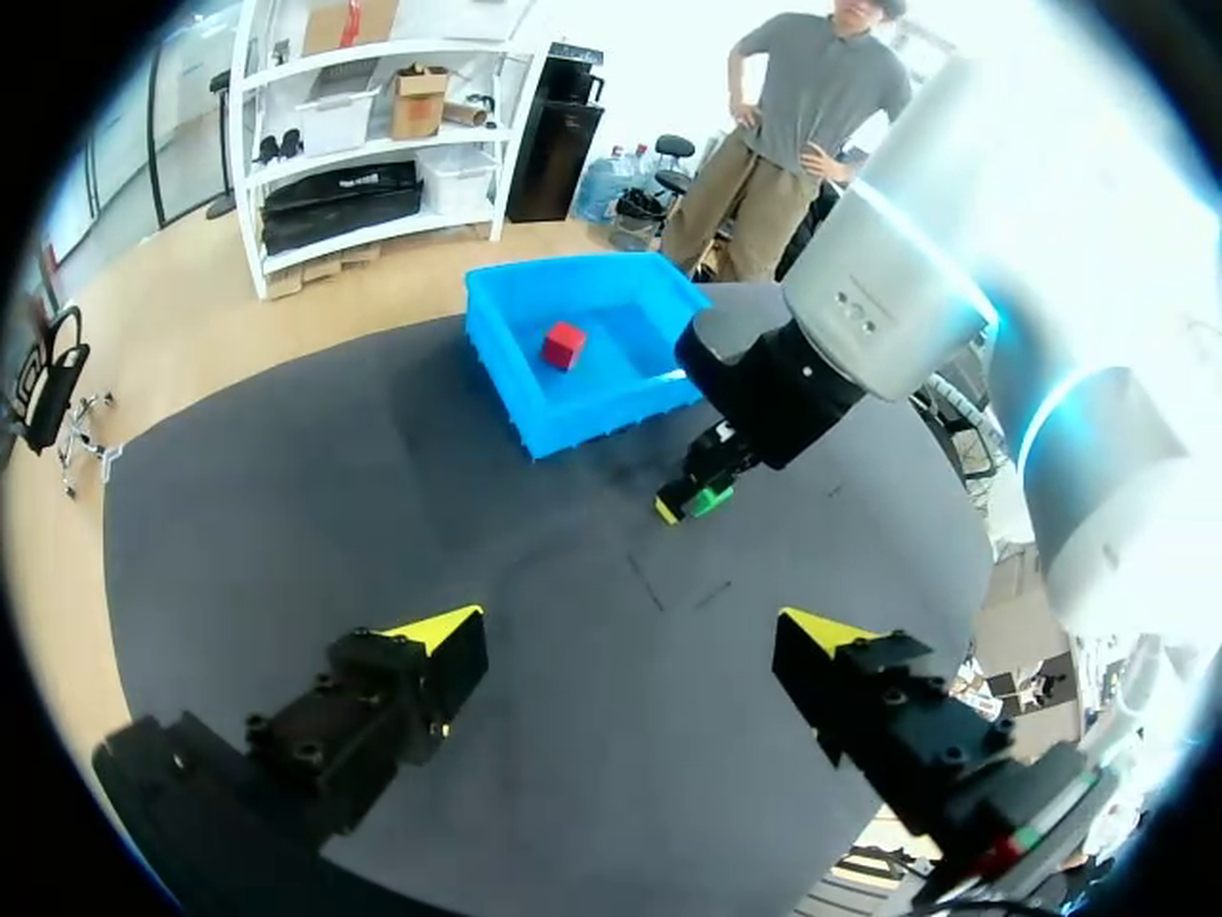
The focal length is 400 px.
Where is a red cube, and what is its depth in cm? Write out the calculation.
Position in the image: (562, 346)
Endpoints: (554, 367), (571, 324)
Size in the image = √((571 - 554)² + (367 - 324)²) = 46 px
True size ≈ 4.2 cm
Depth = focal length · true size / size in the image = 400 · 4.2 / 46 = 36.5 cm
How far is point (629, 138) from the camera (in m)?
1.62
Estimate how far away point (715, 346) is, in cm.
23.3
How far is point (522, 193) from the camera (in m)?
1.52
